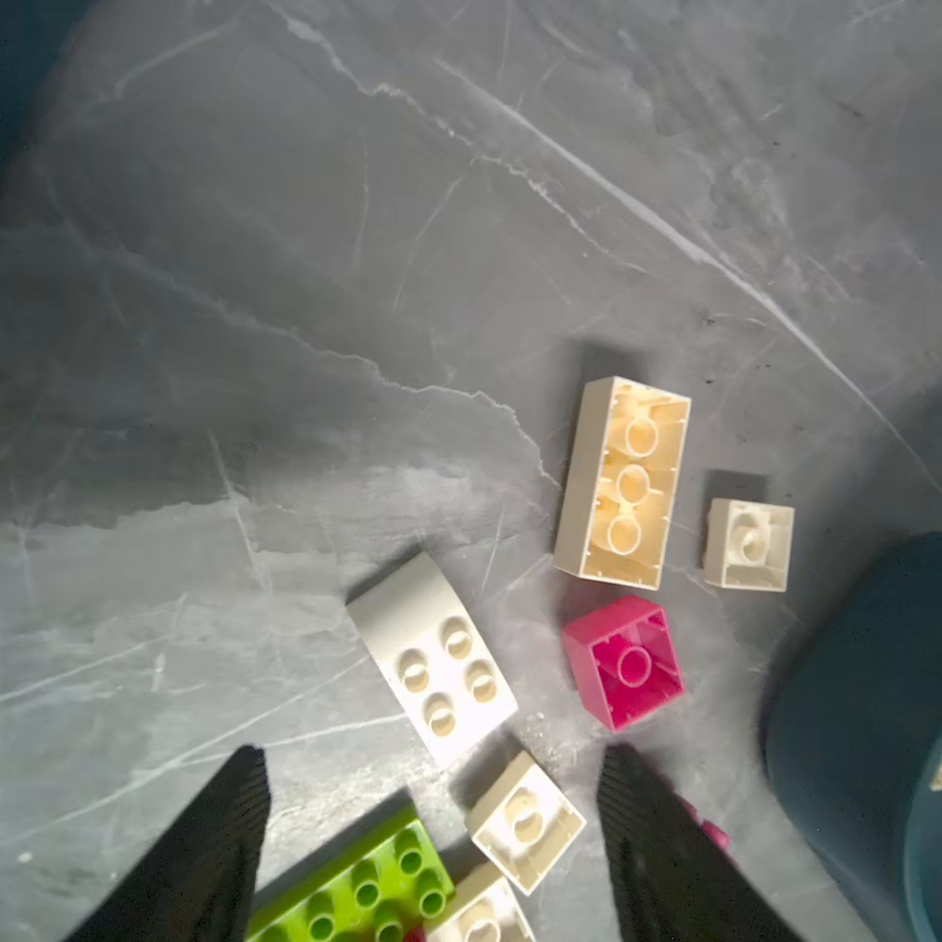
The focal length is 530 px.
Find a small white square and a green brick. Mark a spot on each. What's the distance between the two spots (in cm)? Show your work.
Small white square: pixel (524, 822), depth ≈ 19.0 cm
Green brick: pixel (383, 888), depth ≈ 17.5 cm
Offset across the image ≈ 5.1 cm
Depth offset = 19.0 − 17.5 = 1.5 cm
Straight-line distance = √(offset across the image² + depth offset²) = √(5.1² + 1.5²) = 5.3 cm
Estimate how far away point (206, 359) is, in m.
0.163
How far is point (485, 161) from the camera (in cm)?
18.4
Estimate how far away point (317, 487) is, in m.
0.173
